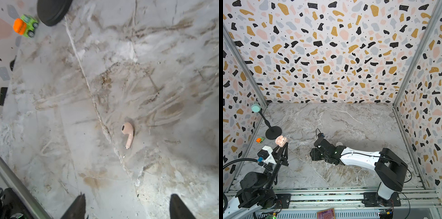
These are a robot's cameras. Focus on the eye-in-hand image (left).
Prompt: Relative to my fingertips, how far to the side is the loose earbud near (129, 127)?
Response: right 0.004 m

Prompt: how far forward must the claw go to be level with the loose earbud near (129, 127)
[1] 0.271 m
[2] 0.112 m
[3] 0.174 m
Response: 2

